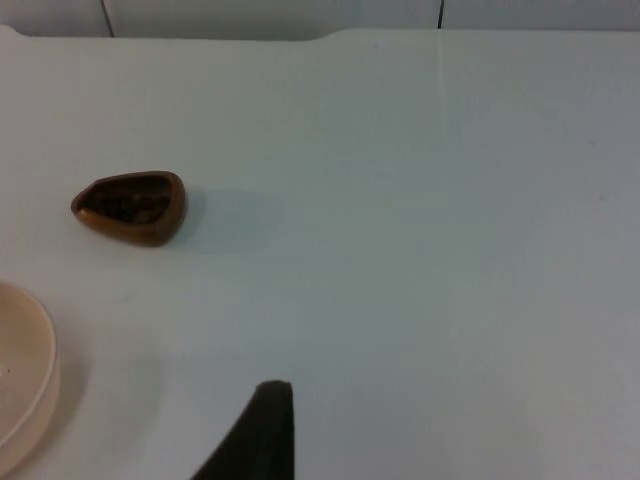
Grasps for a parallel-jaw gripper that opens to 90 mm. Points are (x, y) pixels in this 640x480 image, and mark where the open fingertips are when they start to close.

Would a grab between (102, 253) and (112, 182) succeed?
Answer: Yes

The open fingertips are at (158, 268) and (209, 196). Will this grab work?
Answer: No

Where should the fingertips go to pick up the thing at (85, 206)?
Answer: [[150, 255], [189, 184]]

